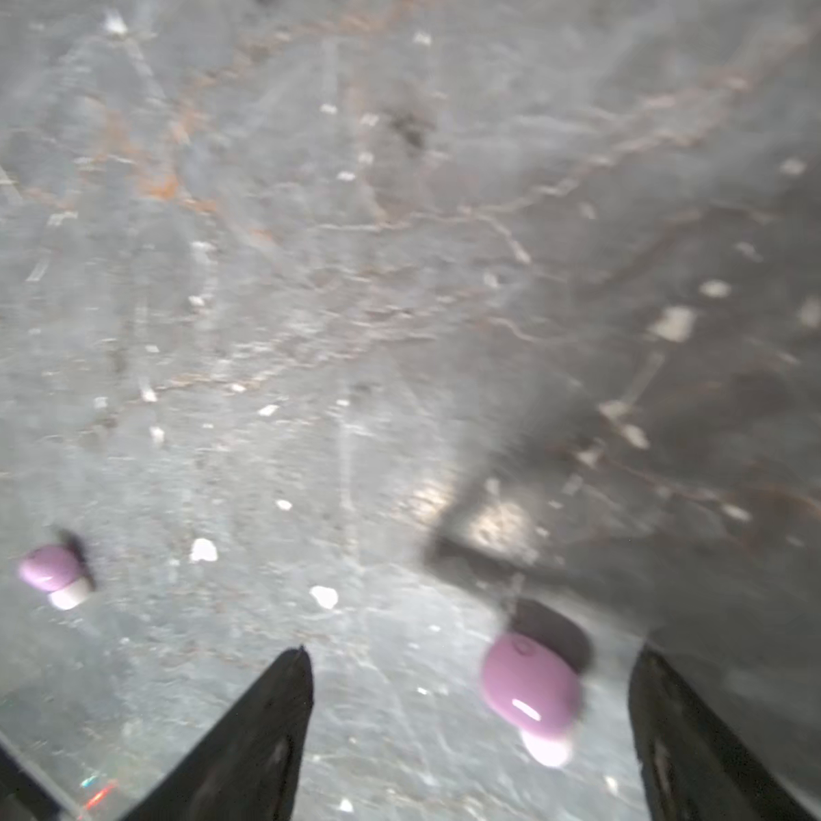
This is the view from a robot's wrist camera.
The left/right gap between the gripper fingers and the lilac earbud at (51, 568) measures seventeen centimetres left.
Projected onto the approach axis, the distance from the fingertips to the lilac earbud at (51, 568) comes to seven centimetres.
